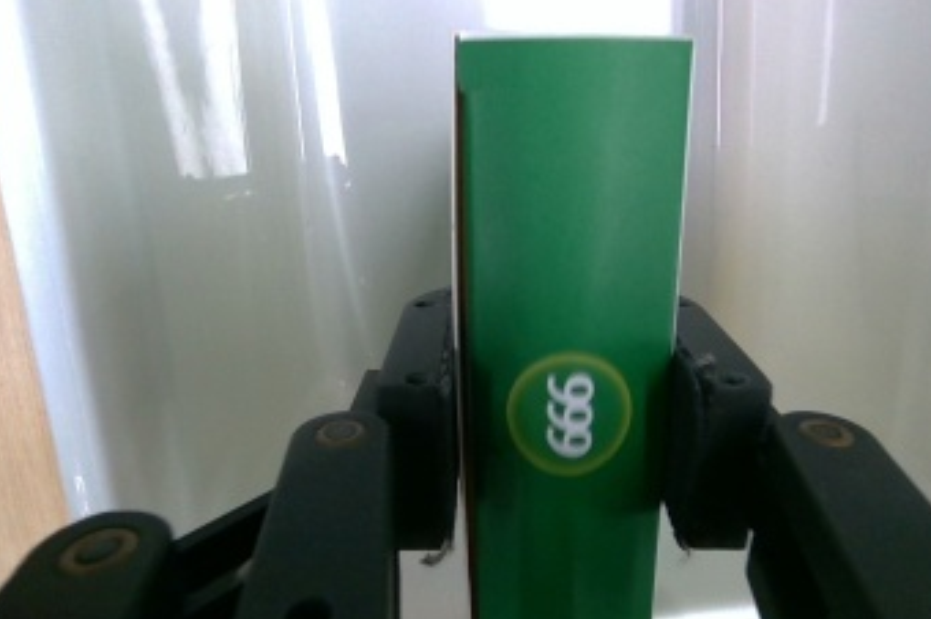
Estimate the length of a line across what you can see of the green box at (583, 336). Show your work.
Physical size ~ 3.0 cm
Edge pixels: (458, 336), (672, 336)
Size in the image = 672 - 458 = 214 px
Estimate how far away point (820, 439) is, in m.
0.071
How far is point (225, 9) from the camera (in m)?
0.193
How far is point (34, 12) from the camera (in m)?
0.190
